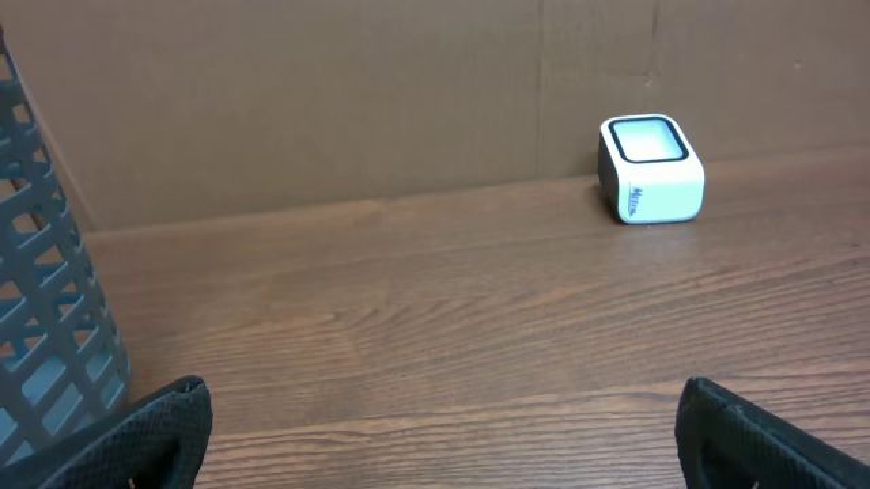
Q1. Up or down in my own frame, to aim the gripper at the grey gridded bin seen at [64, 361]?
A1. Down.

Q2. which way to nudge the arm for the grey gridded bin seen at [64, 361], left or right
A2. Left.

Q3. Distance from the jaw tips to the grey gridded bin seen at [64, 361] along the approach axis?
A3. Around 4.6 in.

